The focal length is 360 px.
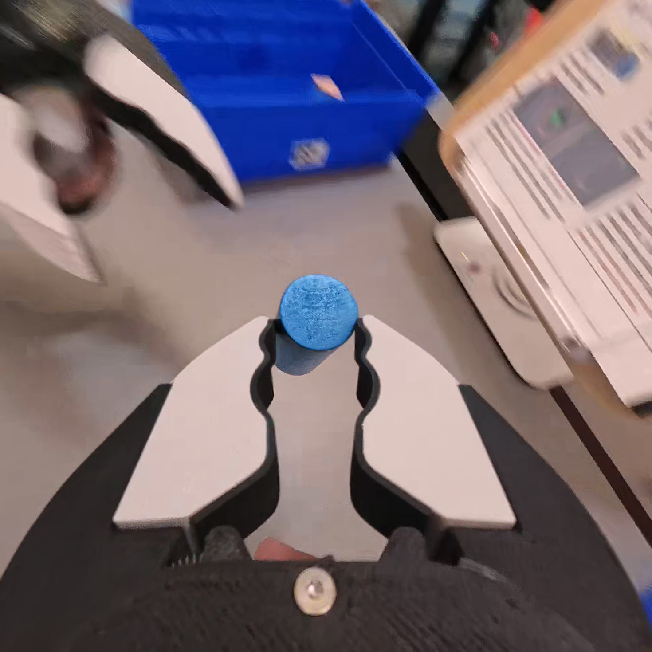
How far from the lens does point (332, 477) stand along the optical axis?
282 mm

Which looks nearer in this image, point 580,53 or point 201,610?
point 201,610

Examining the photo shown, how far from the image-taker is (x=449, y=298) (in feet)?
1.358

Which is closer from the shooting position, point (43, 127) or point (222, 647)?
point (222, 647)

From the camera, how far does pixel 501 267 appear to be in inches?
17.73

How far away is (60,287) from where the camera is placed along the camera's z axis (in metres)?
0.298

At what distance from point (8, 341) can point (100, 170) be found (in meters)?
0.161

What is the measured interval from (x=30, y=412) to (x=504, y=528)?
0.307 metres

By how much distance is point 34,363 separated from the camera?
26.4cm

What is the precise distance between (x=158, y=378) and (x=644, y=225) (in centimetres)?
38.4

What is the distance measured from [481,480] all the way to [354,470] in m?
0.025

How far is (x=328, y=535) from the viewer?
26.1cm

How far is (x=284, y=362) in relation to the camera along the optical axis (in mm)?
160

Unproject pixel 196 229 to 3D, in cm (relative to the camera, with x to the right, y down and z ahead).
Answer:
(-13.3, -9.8, 36.6)

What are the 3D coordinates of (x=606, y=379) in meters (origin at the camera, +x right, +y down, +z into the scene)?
(0.210, 0.041, 0.273)

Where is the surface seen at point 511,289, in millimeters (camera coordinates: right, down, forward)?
(219, -42, 433)

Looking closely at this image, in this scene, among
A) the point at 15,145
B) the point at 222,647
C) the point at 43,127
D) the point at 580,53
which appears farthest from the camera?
the point at 580,53

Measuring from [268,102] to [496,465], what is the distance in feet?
1.170

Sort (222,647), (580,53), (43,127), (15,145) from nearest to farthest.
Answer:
(222,647), (15,145), (43,127), (580,53)

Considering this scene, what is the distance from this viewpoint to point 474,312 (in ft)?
1.360

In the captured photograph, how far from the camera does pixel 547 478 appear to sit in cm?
7.0

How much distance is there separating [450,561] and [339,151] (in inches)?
17.66
